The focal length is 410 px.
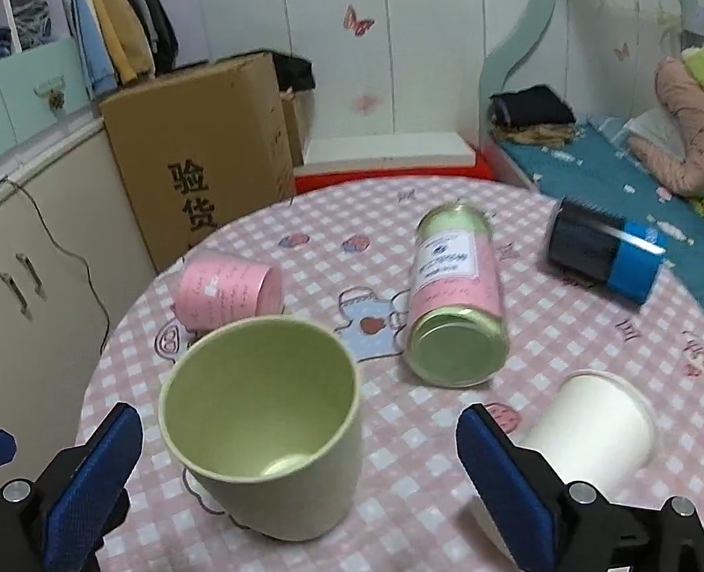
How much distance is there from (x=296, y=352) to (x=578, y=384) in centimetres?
14.8

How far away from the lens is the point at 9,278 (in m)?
0.610

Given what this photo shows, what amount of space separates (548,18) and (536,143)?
1.948 ft

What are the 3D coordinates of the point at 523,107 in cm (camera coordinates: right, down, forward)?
(66.7, -66.7, 134.6)

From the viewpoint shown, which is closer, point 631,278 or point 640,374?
point 640,374

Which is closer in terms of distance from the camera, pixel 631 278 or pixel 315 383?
pixel 315 383

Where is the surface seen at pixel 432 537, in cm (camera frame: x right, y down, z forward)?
(4.8, 13.3, 18.6)

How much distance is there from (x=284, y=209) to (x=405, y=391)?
302 mm

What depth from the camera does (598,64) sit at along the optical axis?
1.404 meters

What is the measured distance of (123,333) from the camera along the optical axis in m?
0.331

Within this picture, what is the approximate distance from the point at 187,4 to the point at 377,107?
899 mm

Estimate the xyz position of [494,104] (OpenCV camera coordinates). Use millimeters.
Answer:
(580, -707, 1427)

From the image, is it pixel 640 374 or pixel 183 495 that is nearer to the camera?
pixel 183 495

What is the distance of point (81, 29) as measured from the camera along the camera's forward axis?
2.748ft

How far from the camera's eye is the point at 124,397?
270 millimetres

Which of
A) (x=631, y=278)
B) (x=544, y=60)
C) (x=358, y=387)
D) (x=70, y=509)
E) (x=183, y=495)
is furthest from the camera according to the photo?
(x=544, y=60)

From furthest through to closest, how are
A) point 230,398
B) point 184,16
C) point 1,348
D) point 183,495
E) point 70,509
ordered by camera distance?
point 184,16 > point 1,348 > point 183,495 > point 230,398 > point 70,509

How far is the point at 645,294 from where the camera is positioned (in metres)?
0.288

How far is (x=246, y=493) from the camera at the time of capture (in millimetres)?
125

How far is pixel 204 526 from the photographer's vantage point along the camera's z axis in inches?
7.63

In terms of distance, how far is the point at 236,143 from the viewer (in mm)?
982

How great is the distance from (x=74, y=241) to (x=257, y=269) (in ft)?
2.710

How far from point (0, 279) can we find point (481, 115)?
175.8cm
